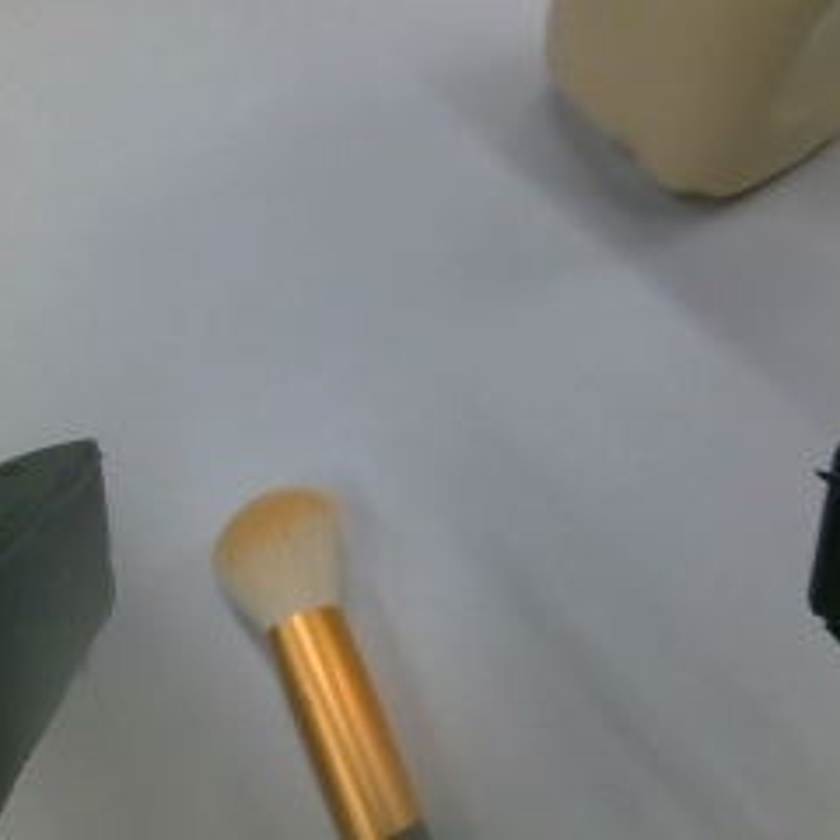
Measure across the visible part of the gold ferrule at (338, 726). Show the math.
Physical size ≈ 1.6 cm
Endpoints: (305, 739), (380, 710)
Size in pixels = √((380 − 305)² + (739 − 710)²) = 80 px
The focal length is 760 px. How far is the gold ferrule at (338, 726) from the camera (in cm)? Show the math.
Distance = focal length × physical size / size in pixels = 760 × 1.6 / 80 = 15.2 cm
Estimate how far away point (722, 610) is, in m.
0.170
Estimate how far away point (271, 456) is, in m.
0.198
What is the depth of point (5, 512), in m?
0.074
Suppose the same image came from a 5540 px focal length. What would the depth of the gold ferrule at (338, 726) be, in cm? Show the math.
Distance = focal length × physical size / size in pixels = 5540 × 1.6 / 80 = 110.8 cm
